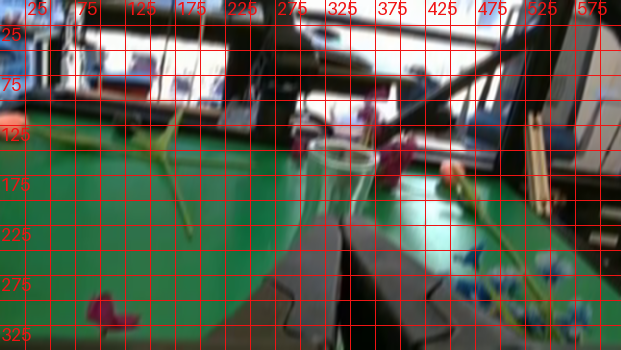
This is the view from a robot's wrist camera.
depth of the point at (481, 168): 793 millimeters
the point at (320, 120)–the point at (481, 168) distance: 256 millimeters
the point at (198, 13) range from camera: 1045 millimeters
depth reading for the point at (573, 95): 2682 millimeters
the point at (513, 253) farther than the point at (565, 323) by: 153 millimeters
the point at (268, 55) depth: 718 millimeters
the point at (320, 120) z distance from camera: 812 millimeters
